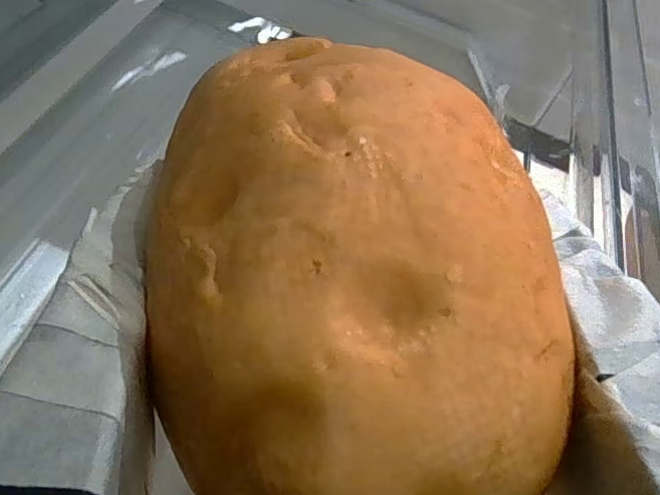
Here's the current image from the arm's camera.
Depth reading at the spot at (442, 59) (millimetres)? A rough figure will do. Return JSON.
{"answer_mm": 454}
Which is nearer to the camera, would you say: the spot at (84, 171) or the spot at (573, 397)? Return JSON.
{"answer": "spot at (573, 397)"}
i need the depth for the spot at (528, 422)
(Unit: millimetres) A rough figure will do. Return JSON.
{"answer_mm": 81}
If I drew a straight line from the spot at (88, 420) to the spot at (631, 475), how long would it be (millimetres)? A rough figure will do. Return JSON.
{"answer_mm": 65}
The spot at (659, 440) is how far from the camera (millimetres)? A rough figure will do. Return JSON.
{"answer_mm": 82}
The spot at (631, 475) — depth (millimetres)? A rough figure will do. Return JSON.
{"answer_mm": 81}
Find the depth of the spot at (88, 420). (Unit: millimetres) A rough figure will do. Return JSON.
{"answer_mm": 76}
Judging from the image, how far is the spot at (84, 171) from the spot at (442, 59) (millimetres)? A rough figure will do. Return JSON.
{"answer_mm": 252}
